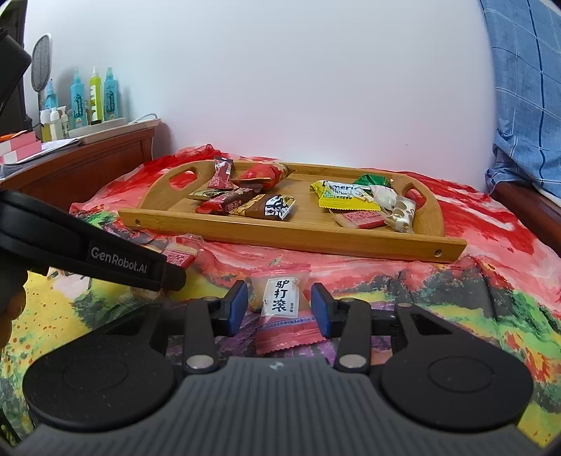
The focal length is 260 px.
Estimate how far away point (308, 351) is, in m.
0.150
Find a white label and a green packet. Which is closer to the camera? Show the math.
White label: at (281, 290), depth ≈ 17.0 cm
Green packet: at (367, 179), depth ≈ 36.8 cm
Comparison: 17.0 < 36.8
Answer: white label
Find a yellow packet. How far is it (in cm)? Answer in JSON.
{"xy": [336, 195], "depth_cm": 31.0}
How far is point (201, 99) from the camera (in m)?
0.662
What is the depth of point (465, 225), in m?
0.307
